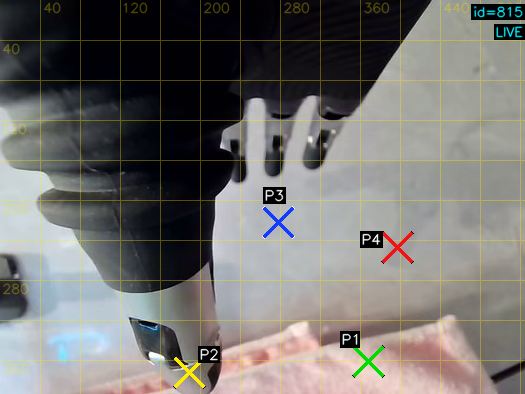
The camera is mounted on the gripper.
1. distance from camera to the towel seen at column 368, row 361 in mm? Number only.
249
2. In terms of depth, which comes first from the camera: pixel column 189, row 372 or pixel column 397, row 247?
pixel column 189, row 372
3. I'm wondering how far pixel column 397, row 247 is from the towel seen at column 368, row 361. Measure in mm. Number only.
136
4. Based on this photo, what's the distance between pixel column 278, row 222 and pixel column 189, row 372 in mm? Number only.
209
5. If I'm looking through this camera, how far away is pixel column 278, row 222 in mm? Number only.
295
